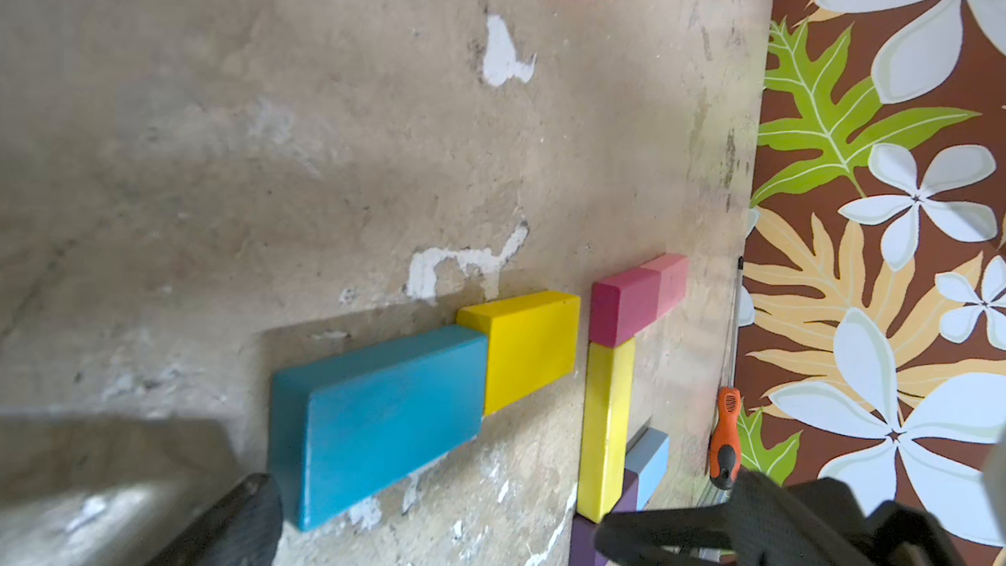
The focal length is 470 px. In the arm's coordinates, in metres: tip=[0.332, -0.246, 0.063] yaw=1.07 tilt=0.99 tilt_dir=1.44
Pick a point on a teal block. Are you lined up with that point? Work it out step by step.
Teal block: at (375, 410)
Where the gripper would land if lowered straight down: (394, 441)
Gap right in the image ≈ -0.004 m
Gap up in the image ≈ 0.010 m
Image right, in the arm's axes = (cos(yaw), sin(yaw)) = (cos(1.07), sin(1.07)) = (0.480, 0.877)
Image up, in the arm's axes = (-sin(yaw), cos(yaw)) = (-0.877, 0.480)
Move = gap right × image right + gap up × image up = -0.004 × (0.480, 0.877) + 0.010 × (-0.877, 0.480) = (-0.011, 0.001) m
Target = tip + move = (0.332, -0.246) + (-0.011, 0.001) = (0.321, -0.245) m
Length of the move = √((-0.011)² + 0.001²) = 0.011 m
Lined up (within 0.02 m)? 0.011 < 0.02, so yes
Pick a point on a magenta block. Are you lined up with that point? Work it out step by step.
Magenta block: at (625, 297)
Where the gripper would land if lowered straight down: (394, 441)
Gap right in the image ≈ 0.147 m
Gap up in the image ≈ 0.000 m
Image right, in the arm's axes = (cos(yaw), sin(yaw)) = (cos(1.07), sin(1.07)) = (0.480, 0.877)
Image up, in the arm's axes = (-sin(yaw), cos(yaw)) = (-0.877, 0.480)
Move = gap right × image right + gap up × image up = 0.147 × (0.480, 0.877) + 0.000 × (-0.877, 0.480) = (0.071, 0.129) m
Target = tip + move = (0.332, -0.246) + (0.071, 0.129) = (0.403, -0.117) m
Length of the move = √(0.071² + 0.129²) = 0.147 m
Lined up (within 0.02 m)? 0.147 ≥ 0.02, so no
